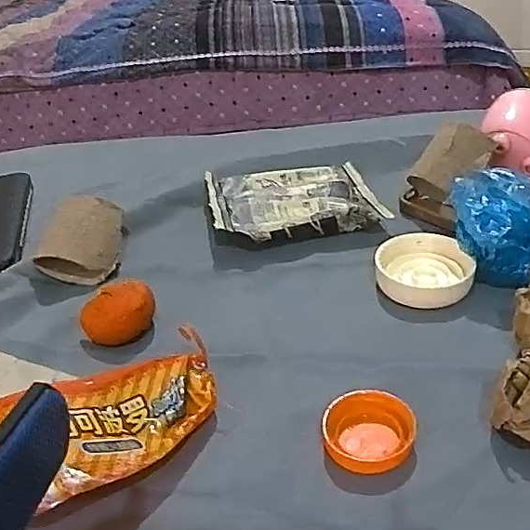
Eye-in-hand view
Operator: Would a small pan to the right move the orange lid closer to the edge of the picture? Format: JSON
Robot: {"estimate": "no"}
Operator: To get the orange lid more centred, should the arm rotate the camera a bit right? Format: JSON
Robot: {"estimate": "yes"}
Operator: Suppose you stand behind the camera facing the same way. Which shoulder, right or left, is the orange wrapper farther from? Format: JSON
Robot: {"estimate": "right"}
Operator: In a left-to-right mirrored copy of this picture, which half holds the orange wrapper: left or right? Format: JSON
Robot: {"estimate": "right"}
